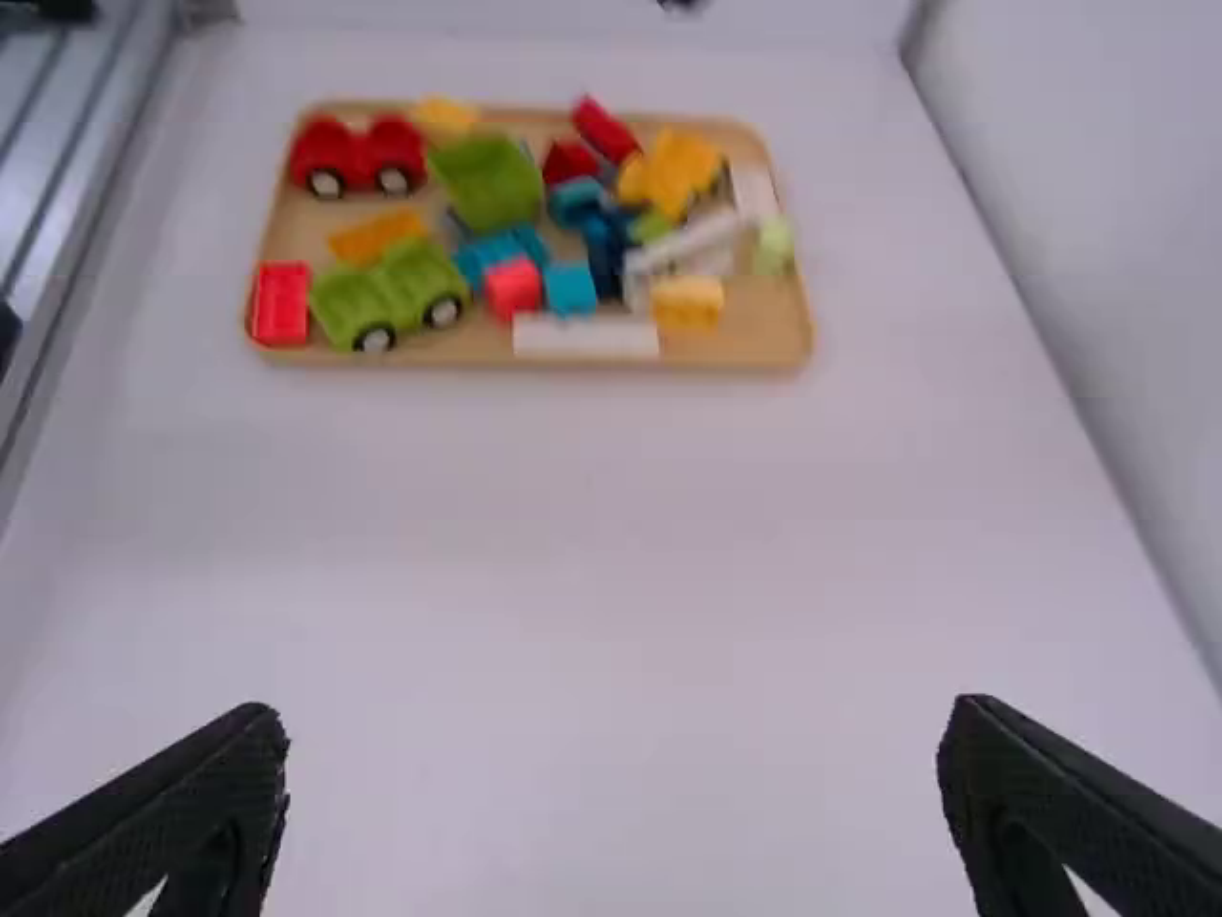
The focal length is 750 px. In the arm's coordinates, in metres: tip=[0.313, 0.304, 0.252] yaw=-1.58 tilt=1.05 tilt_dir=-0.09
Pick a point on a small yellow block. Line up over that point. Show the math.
Small yellow block: pixel (688, 298)
Where the gripper would land: (545, 901)
Offset right in the image ≈ 0.078 m
Offset up in the image ≈ 0.341 m
Image right, in the arm's axes = (cos(yaw), sin(yaw)) = (cos(-1.58), sin(-1.58)) = (-0.009, -1.000)
Image up, in the arm's axes = (-sin(yaw), cos(yaw)) = (1.000, -0.009)
Move = offset right × image right + offset up × image up = 0.078 × (-0.009, -1.000) + 0.341 × (1.000, -0.009) = (0.340, -0.081) m
New position = tip + move = (0.313, 0.304) + (0.340, -0.081) = (0.653, 0.223) m
Length of the move = √(0.340² + (-0.081)²) = 0.350 m
Lined up to begin with (within 0.02 m)? 0.350 ≥ 0.02, so no
